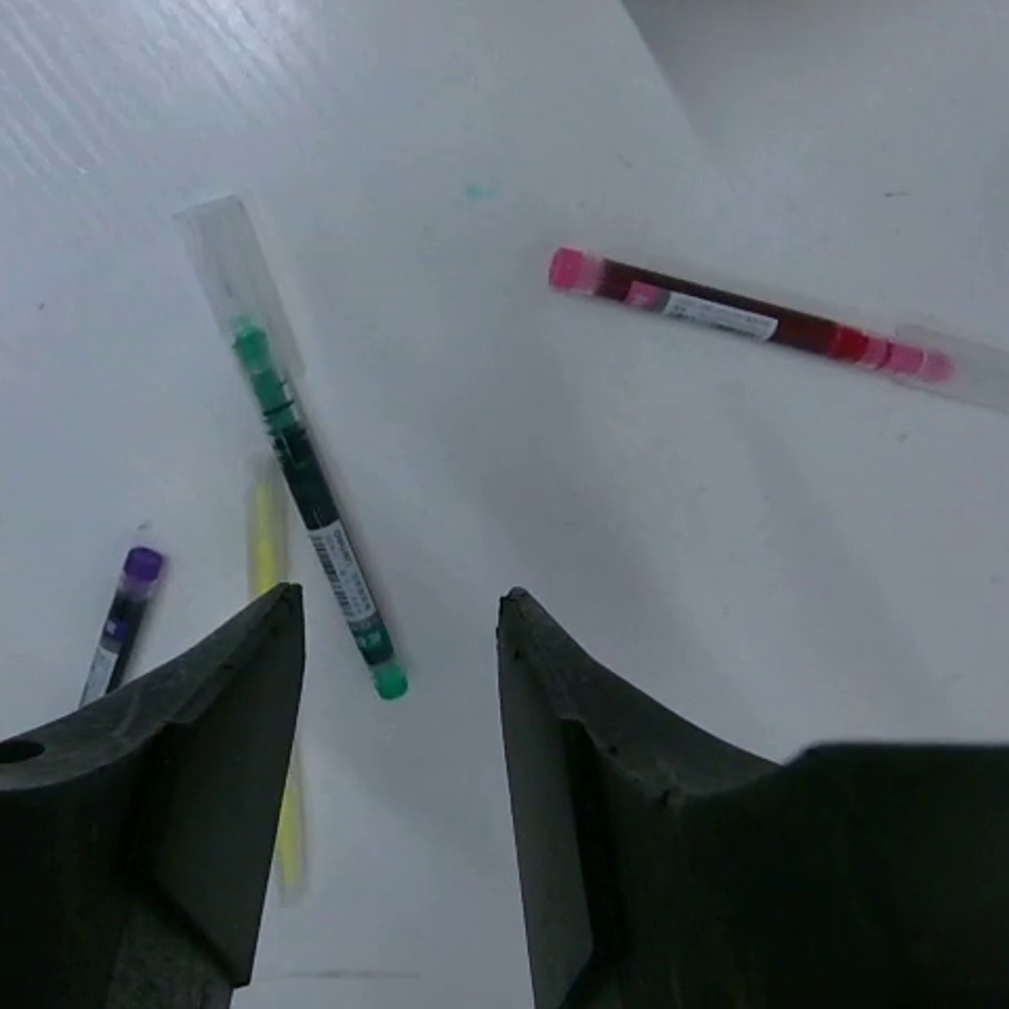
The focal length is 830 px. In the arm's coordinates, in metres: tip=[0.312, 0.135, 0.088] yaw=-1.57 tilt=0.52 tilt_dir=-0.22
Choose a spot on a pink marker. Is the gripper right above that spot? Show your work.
Pink marker: pixel (961, 368)
Spot straight below the gripper: (375, 470)
Gap right in the image ≈ 0.163 m
Gap up in the image ≈ 0.023 m
Image right, in the arm's axes = (cos(yaw), sin(yaw)) = (cos(-1.57), sin(-1.57)) = (0.001, -1.000)
Image up, in the arm's axes = (-sin(yaw), cos(yaw)) = (1.000, 0.001)
Move = gap right * image right + gap up * image up = 0.163 * (0.001, -1.000) + 0.023 * (1.000, 0.001) = (0.023, -0.163) m
Target = tip + move = (0.312, 0.135) + (0.023, -0.163) = (0.335, -0.028) m
Distance to move = sqrt(0.023^2 + (-0.163)^2) = 0.165 m
Lined up (within 0.02 m)? 0.165 >= 0.02, so no
